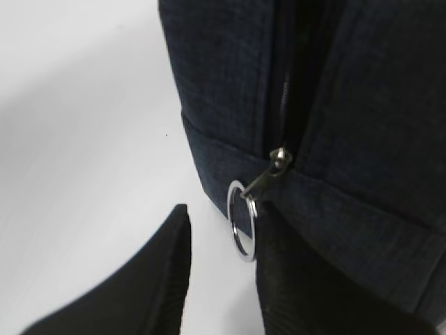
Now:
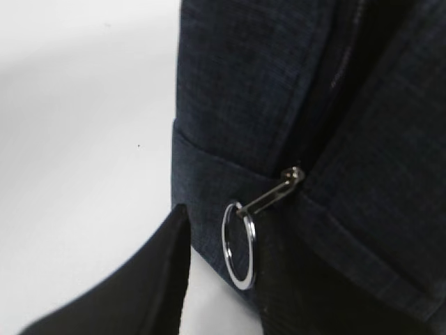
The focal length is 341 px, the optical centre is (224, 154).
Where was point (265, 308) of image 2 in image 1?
on the gripper
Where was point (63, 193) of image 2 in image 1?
[100, 194]
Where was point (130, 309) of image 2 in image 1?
on the gripper
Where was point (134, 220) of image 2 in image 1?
[165, 209]
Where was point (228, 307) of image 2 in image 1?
hidden
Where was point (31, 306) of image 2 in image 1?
hidden
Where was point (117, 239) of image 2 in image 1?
[153, 228]
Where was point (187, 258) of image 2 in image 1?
on the gripper
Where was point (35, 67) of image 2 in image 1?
[59, 84]
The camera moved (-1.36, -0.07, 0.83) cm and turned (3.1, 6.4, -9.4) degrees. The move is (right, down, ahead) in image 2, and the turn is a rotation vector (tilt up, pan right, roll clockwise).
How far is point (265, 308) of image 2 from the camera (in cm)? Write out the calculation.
Same point in image 1: it moves with the camera, so can't triangulate
Depth ≈ 10.5 cm
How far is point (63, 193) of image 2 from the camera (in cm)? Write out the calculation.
Same point in image 1: (100, 194)
Lens distortion: small
Without the rotation = (100, 194) rotated by (-3.1, -6.4, 9.4) degrees = (47, 190)
Shift in x = 47 - 63 = -16 px
Pixels from centre = 47 - 224 = -177 px
Depth = (focal length · move right - pixels from centre · move ahead) / shift = (341 · (-1.36) - (-177) · 0.83) / (-16) = (-463.76 - (-146.91)) / (-16) = -316.85 / (-16) = 19.8 cm
